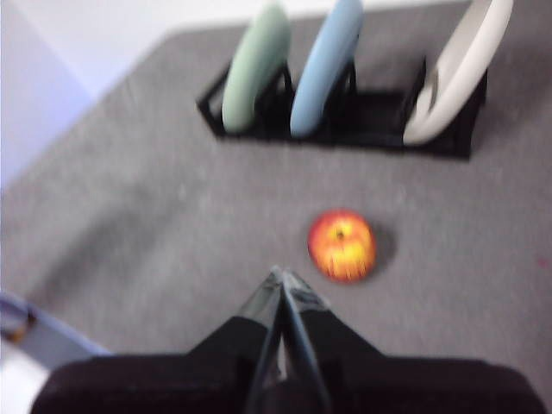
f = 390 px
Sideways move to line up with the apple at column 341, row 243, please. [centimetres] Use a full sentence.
Relative to the jaws, the side-to-side position of the apple at column 341, row 243 is 5.9 centimetres right.
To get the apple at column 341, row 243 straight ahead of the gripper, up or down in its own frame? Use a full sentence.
To aim directly at the apple at column 341, row 243, the end effector must shift, in its own frame, down.
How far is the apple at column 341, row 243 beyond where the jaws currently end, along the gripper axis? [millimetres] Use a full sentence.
Only counting the approach direction, the apple at column 341, row 243 is forward of the fingertip plane by 229 millimetres.
